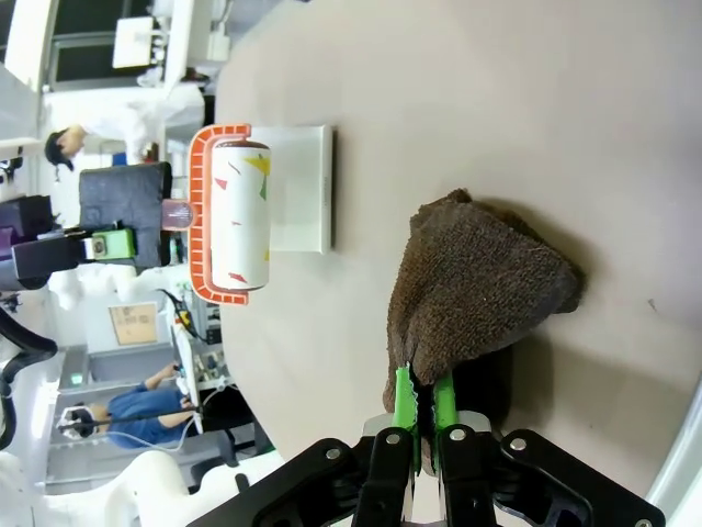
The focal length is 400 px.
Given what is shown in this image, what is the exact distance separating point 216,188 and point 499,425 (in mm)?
229

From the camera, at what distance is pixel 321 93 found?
326mm

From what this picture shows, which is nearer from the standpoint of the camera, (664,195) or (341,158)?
(664,195)

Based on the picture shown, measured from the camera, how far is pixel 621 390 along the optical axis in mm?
133

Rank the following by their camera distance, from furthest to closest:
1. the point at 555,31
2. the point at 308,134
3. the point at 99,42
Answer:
the point at 99,42
the point at 308,134
the point at 555,31

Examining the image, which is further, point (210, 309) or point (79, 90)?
point (79, 90)

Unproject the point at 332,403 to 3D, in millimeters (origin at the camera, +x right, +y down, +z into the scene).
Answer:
(-12, 124, 375)

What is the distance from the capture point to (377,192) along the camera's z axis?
0.272 metres

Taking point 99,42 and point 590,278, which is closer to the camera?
point 590,278

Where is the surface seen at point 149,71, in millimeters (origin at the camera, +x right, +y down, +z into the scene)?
(-2346, -2441, 3986)

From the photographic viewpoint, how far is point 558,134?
148 mm

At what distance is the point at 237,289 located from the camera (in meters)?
0.281

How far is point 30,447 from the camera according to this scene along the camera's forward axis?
2.780 m

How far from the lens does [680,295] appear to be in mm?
109

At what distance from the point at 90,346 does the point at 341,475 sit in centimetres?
572.0

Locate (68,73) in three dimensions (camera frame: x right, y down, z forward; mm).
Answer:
(-3765, -2753, 4016)

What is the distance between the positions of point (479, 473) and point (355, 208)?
241 millimetres

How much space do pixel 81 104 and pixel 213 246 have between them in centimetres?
575.0

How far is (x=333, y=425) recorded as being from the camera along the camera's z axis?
37.8 cm

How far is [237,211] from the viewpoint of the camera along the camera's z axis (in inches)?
10.26

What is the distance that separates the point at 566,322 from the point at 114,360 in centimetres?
553.4

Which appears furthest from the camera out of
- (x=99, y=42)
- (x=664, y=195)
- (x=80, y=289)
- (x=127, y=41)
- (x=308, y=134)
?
(x=99, y=42)

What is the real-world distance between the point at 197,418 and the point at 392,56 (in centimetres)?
223.7
